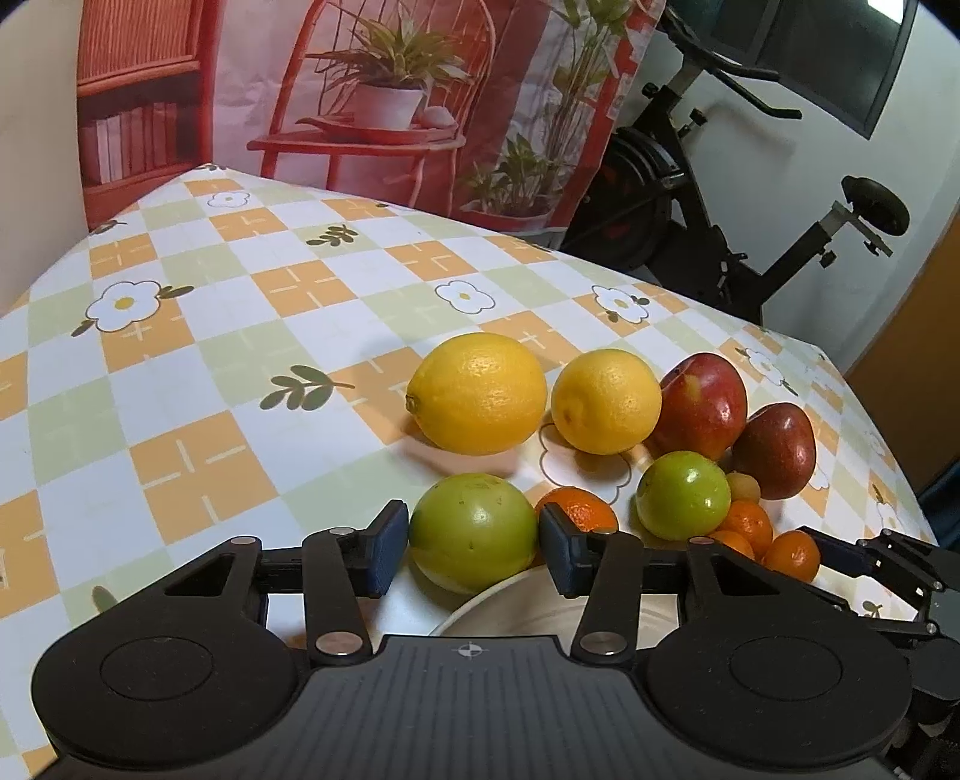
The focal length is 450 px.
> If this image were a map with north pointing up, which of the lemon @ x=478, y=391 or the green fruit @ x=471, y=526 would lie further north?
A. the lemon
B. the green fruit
A
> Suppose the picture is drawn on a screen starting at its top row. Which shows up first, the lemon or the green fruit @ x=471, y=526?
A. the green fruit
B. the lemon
B
